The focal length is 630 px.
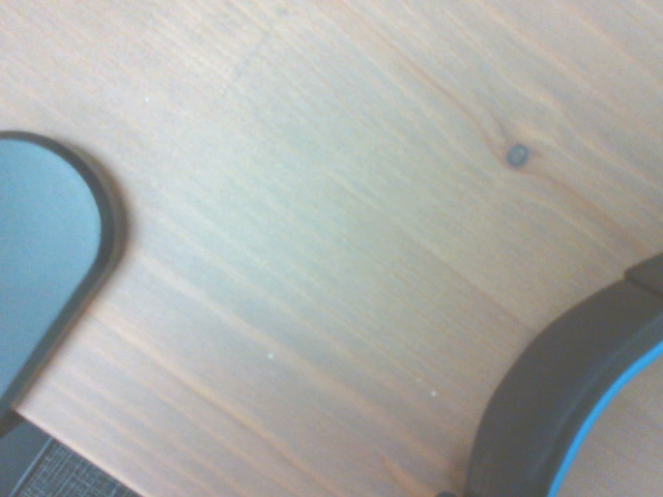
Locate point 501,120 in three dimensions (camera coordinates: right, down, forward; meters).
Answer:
(0.038, -0.028, 0.143)

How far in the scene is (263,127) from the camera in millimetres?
141

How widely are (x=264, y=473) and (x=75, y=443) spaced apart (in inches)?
1.73

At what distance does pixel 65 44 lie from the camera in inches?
5.41

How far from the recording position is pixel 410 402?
148mm

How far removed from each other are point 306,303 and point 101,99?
0.210 feet

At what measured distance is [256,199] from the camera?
142 mm

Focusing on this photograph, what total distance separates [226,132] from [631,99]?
92 mm

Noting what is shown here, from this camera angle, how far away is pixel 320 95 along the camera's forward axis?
0.14m

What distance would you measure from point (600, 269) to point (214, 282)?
0.292 ft

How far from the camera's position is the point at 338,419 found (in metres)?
0.15

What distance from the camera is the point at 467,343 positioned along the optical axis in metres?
0.15

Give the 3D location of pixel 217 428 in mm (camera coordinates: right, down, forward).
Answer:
(-27, 43, 147)

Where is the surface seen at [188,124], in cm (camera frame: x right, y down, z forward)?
(-3.2, -2.6, 14.0)

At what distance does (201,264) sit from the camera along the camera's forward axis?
143mm

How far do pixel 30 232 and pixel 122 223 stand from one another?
18 mm

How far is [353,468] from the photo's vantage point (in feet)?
0.49

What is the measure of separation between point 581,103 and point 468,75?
0.087ft
